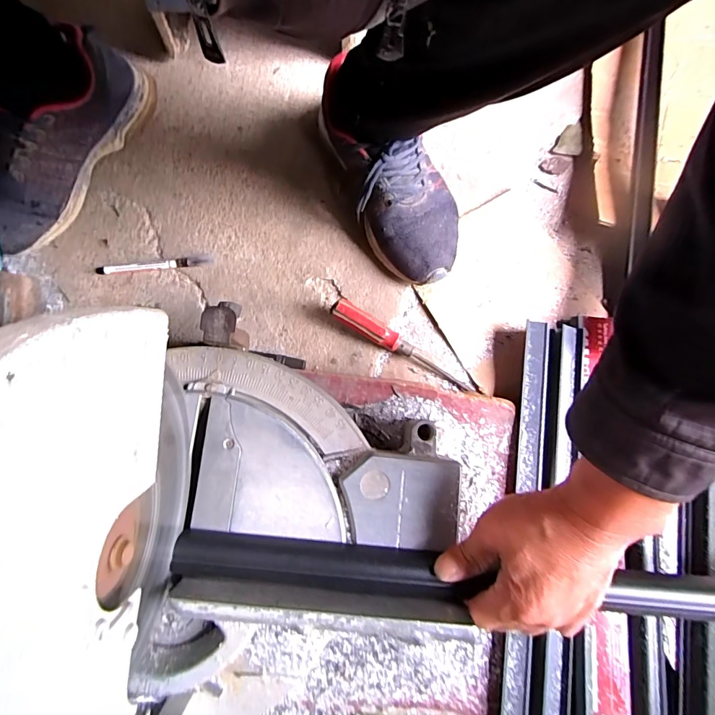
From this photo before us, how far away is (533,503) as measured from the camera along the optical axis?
303 millimetres

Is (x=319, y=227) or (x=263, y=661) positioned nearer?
(x=263, y=661)

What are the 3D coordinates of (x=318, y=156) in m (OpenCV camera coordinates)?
(-0.052, -0.268, 0.558)

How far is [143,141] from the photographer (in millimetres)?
556

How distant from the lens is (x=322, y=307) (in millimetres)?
512

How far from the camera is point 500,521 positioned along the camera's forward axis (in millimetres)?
312

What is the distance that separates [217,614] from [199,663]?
60 millimetres

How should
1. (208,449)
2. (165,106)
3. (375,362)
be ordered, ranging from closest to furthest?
1. (208,449)
2. (375,362)
3. (165,106)

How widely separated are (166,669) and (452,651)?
0.869ft

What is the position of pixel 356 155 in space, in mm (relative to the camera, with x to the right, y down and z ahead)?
(-1, -220, 455)

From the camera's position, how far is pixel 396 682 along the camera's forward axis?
408mm

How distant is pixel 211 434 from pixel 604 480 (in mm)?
310

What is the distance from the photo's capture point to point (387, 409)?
45.7 cm

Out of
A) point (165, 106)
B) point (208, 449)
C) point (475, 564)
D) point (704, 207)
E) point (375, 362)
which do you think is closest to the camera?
point (704, 207)

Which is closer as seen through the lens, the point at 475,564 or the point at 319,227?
the point at 475,564

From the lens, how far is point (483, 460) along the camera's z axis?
17.85 inches

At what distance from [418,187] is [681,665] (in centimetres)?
55.1

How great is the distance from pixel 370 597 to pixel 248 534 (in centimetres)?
11.7

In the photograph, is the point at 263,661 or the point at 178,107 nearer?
the point at 263,661

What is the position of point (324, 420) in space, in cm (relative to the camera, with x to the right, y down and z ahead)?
(-3.2, 6.1, 40.2)

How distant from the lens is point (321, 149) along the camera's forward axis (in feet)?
1.83

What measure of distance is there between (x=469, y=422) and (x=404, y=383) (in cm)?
8.2

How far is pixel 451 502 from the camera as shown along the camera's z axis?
0.37m
